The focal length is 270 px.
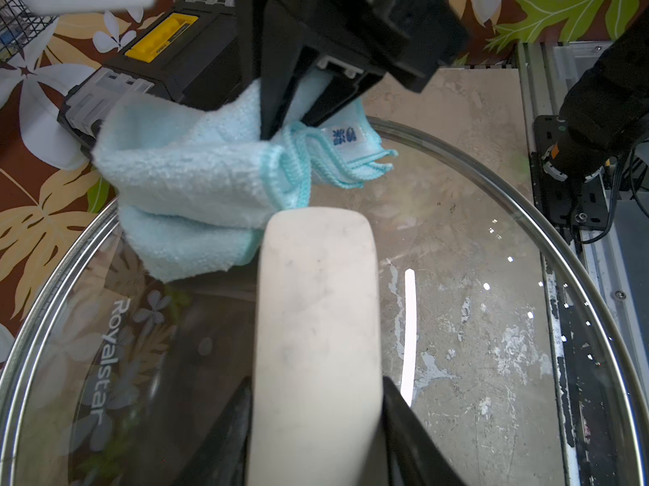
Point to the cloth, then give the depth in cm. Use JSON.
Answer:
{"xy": [194, 184], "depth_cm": 9.7}

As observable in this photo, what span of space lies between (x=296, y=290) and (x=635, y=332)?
1.453 feet

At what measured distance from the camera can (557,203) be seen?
0.40 m

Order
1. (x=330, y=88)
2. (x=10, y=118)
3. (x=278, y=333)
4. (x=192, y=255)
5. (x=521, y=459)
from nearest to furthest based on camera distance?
(x=278, y=333) < (x=192, y=255) < (x=330, y=88) < (x=521, y=459) < (x=10, y=118)

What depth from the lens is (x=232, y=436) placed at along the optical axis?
0.07 metres

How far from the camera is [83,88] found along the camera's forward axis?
40.7 cm

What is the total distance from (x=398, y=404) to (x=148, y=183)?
0.11 m

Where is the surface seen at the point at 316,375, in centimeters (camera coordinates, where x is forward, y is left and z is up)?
(8.1, 0.2, -3.6)

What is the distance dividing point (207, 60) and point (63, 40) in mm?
257

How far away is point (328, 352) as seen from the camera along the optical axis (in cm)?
8.3

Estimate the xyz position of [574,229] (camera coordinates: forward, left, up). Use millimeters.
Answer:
(381, -345, 18)

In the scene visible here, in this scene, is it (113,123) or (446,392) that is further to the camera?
(446,392)

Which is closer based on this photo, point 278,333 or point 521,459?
point 278,333

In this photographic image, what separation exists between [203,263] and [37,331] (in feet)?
0.39

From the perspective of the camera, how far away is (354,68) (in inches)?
4.76

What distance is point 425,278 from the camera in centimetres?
38.8

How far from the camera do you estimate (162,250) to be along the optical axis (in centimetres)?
12.2

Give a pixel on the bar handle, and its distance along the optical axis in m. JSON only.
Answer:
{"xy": [315, 295], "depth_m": 0.088}

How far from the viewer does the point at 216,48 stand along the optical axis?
41.9 cm
